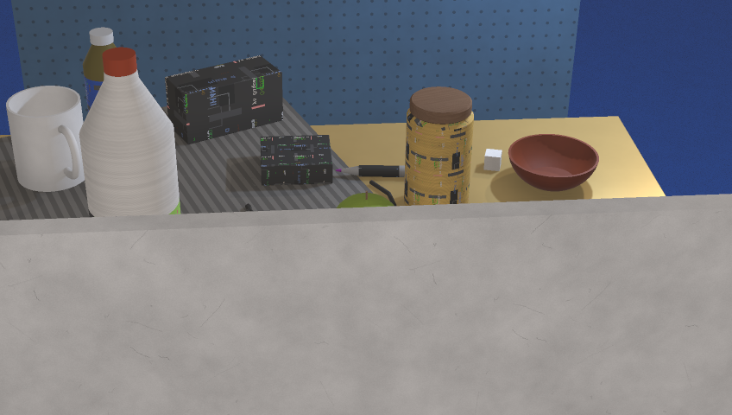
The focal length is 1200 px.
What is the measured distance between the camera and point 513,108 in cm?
199.2

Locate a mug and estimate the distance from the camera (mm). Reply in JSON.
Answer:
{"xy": [47, 137], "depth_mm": 1449}

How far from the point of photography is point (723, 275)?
904mm

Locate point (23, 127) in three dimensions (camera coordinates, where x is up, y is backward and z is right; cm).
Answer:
(9.6, -144.3, -41.3)

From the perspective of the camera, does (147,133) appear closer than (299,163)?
Yes

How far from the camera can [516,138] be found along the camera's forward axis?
162.3 centimetres

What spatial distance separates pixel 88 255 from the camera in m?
0.843

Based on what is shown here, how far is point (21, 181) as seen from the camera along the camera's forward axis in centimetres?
149.7

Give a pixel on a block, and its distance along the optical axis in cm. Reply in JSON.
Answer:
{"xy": [492, 160], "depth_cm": 153.9}

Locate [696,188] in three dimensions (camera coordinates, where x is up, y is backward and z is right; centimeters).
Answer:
(5.2, -320.2, 88.4)

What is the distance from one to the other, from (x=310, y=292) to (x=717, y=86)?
10.243 feet

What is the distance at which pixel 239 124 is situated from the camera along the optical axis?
5.328ft

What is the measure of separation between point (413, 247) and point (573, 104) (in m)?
2.845

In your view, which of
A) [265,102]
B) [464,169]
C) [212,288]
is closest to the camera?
[212,288]

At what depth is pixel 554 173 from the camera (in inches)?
60.43

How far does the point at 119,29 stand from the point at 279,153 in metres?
0.481

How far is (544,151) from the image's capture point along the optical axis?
1555 mm

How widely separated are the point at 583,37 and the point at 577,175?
8.854 feet

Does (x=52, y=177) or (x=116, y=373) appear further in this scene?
(x=52, y=177)
